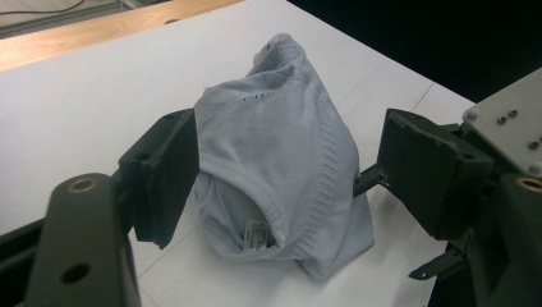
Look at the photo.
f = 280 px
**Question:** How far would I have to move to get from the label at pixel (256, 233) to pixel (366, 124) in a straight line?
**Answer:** 26.0 cm or so.

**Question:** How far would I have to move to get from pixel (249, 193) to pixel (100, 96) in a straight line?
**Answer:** 25.4 cm or so.

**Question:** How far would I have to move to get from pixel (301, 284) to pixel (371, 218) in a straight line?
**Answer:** 9.7 cm or so.

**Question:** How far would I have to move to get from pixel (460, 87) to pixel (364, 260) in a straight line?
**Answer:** 102.1 cm or so.

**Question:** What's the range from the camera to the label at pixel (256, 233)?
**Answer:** I'd estimate 21.1 cm.

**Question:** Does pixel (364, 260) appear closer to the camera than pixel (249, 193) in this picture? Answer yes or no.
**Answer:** no

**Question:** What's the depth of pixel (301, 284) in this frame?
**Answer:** Somewhere near 24.0 cm.

